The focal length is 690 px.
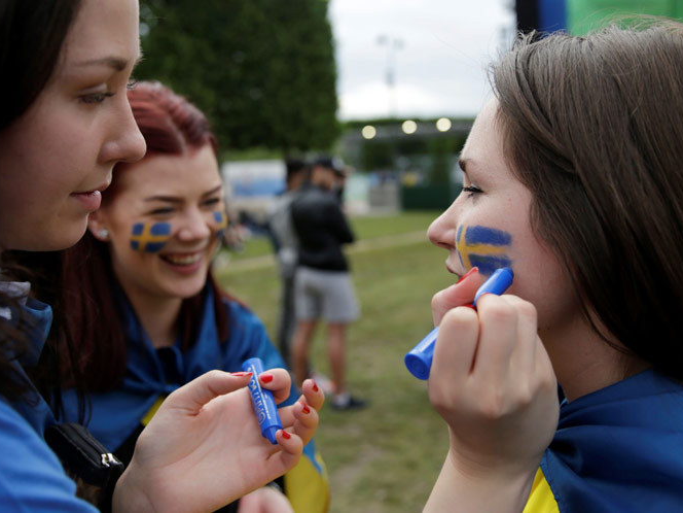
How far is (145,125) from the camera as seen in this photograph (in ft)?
7.01

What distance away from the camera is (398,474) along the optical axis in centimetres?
452

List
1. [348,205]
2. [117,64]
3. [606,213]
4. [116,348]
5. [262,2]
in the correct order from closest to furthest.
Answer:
[117,64]
[606,213]
[116,348]
[262,2]
[348,205]

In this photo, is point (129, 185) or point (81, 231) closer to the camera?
point (81, 231)

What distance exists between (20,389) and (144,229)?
1.33 metres

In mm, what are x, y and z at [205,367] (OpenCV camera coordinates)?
(-428, 347, 2156)

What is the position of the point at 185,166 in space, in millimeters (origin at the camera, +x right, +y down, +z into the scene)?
(-499, -288, 2194)

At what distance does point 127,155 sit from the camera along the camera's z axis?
111 centimetres

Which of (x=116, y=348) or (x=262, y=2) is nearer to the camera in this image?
(x=116, y=348)

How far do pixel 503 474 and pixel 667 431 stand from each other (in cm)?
28

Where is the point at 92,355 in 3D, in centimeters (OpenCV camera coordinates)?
(-71, 28, 195)

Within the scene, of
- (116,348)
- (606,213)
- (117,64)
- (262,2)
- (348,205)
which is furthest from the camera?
(348,205)

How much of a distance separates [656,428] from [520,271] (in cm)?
34

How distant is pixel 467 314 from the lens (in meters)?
1.03

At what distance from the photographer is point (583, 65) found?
1306 mm

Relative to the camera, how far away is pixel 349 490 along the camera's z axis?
432 cm

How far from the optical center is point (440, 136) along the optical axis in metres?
42.8

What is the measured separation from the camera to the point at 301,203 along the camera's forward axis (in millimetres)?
6228

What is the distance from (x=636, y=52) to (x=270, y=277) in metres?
11.3

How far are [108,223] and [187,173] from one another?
30cm

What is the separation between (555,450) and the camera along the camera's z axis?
1309 mm

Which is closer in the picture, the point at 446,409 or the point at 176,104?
the point at 446,409

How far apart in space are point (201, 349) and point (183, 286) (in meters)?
0.21
